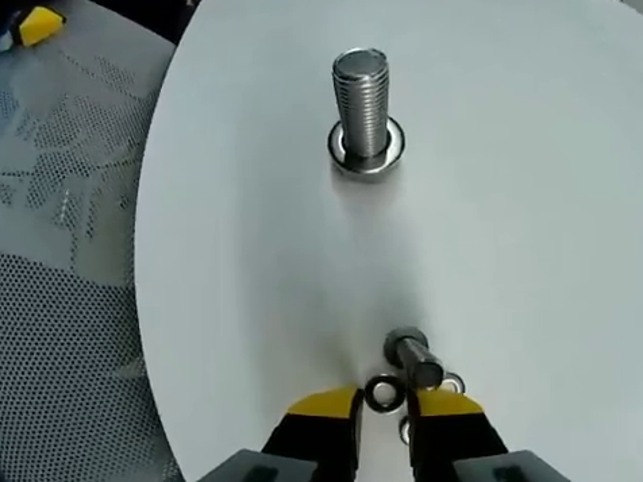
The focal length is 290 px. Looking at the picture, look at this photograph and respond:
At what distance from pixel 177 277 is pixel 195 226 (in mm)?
32

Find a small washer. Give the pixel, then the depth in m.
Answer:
(384, 393), 0.116 m

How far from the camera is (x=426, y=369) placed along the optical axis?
65 mm

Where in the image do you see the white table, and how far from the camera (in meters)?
(572,209), 0.117 meters

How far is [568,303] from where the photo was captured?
0.348 ft

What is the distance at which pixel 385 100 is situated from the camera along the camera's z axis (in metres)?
0.10

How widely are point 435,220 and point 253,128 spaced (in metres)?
0.12

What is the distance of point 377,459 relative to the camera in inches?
4.30

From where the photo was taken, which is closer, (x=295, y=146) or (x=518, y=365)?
(x=518, y=365)

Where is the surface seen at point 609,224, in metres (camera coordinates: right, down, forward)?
(0.175, -0.015, 0.108)

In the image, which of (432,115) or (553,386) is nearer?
(553,386)

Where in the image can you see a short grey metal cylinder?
[412, 351]

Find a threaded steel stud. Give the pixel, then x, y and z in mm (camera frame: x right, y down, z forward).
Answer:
(361, 91), at (12, -52, 88)

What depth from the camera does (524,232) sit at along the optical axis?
12.0 cm

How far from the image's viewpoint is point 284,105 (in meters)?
0.17

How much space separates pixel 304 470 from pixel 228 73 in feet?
0.80

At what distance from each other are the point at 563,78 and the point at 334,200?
21.3cm

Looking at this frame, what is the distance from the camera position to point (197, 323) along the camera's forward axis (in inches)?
5.71

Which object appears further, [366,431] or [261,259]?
[261,259]

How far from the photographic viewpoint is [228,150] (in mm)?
168

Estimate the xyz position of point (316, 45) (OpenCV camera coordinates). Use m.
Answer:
(-0.011, -0.150, 0.182)
